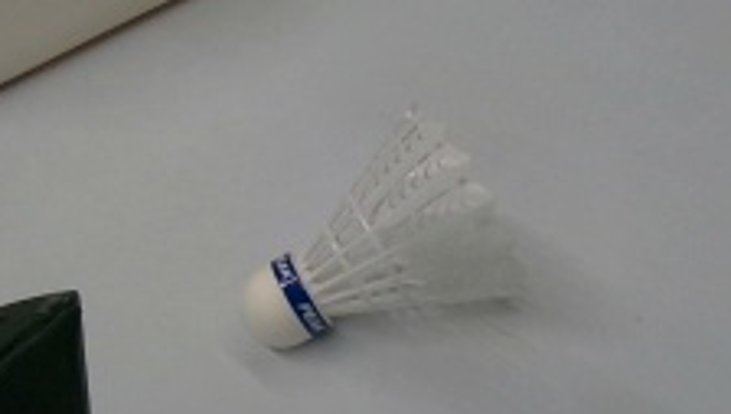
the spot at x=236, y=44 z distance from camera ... 36.8 centimetres.
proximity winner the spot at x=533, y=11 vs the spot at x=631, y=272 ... The spot at x=631, y=272.
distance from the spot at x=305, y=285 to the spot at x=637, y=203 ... 12.0 centimetres.
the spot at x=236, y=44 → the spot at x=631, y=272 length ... 23.4 centimetres.
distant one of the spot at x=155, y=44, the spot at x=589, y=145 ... The spot at x=155, y=44.
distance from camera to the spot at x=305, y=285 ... 19.8 centimetres.
